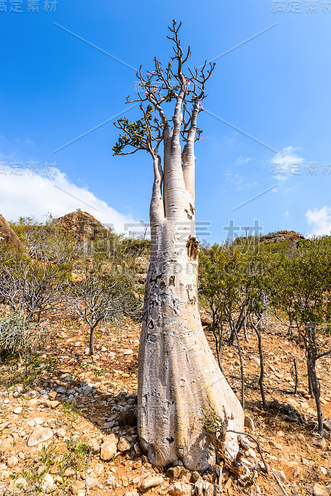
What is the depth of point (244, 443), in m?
2.795
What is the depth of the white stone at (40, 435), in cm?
280.7
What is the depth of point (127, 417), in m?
3.232
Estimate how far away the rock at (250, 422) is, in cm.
346.7
